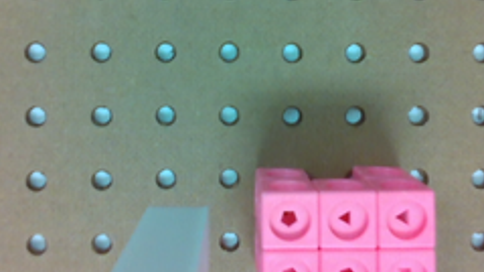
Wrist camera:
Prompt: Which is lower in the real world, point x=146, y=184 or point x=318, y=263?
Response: point x=146, y=184

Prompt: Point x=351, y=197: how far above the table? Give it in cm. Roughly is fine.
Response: approximately 4 cm

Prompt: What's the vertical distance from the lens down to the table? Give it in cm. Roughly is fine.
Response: approximately 24 cm

